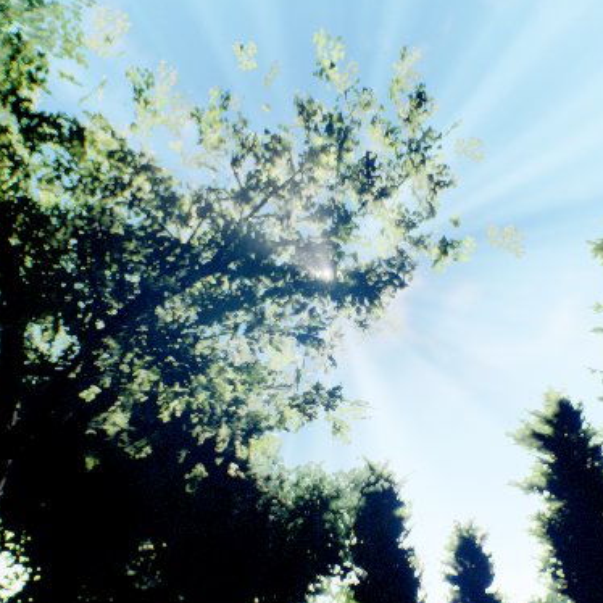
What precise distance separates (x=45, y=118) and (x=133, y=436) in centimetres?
2964

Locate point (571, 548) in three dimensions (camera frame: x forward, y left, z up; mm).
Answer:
(31106, -18209, -16683)

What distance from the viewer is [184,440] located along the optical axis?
3053 centimetres

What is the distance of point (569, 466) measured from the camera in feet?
113

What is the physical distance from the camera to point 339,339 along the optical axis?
16008 millimetres

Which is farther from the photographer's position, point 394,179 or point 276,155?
point 394,179

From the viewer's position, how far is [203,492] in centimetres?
3086

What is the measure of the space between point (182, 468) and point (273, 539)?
960cm

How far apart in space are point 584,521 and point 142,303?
33802 millimetres

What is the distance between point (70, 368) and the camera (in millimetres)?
8065

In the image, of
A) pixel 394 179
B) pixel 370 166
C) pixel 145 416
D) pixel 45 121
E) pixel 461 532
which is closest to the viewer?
pixel 145 416

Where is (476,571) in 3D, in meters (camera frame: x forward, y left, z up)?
(37.71, -14.04, -21.74)

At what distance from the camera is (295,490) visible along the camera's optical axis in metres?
37.8

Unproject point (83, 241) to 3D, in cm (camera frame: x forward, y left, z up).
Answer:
(1239, 476, 123)

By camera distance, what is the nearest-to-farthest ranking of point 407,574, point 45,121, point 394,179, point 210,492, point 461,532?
point 45,121
point 394,179
point 210,492
point 407,574
point 461,532

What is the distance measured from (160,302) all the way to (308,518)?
30846mm

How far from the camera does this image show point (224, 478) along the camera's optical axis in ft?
103

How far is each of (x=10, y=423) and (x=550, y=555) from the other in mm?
35589

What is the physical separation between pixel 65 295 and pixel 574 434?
4114 cm

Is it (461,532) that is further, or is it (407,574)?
(461,532)

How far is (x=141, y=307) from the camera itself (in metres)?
9.60

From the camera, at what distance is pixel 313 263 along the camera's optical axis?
798 cm
